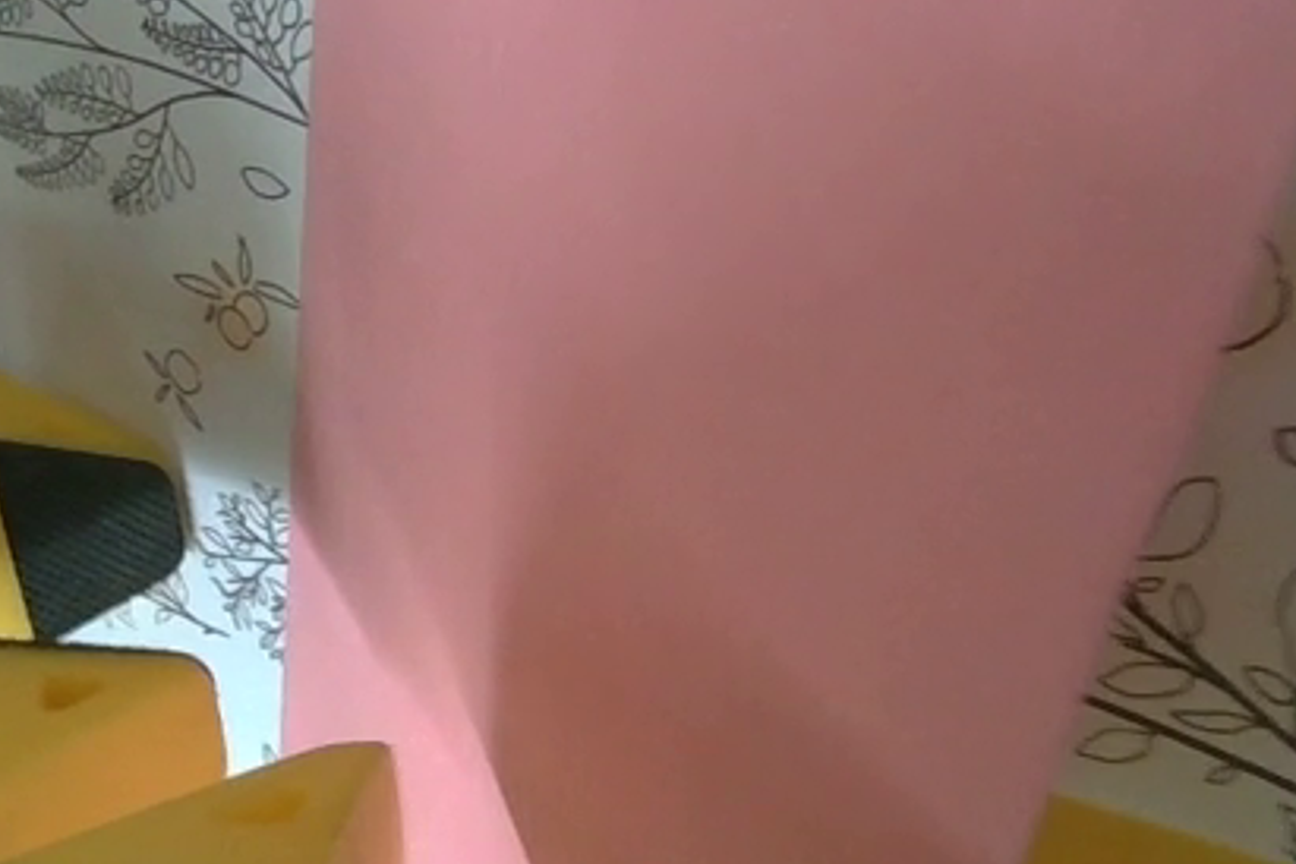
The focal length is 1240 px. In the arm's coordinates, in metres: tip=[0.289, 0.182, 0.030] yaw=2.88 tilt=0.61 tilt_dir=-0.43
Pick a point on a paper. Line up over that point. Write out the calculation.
Paper: at (660, 562)
Going straight down, the gripper lands at: (629, 761)
Offset right in the image ≈ 0.001 m
Offset up in the image ≈ 0.018 m
Image right, in the arm's axes = (cos(yaw), sin(yaw)) = (cos(2.88), sin(2.88)) = (-0.966, 0.259)
Image up, in the arm's axes = (-sin(yaw), cos(yaw)) = (-0.259, -0.966)
Move = offset right × image right + offset up × image up = 0.001 × (-0.966, 0.259) + 0.018 × (-0.259, -0.966) = (-0.006, -0.017) m
Target = tip + move = (0.289, 0.182) + (-0.006, -0.017) = (0.283, 0.165) m
Distance to move = √((-0.006)² + (-0.017)²) = 0.018 m
Lined up to begin with (within 0.02 m)? 0.018 < 0.02, so yes
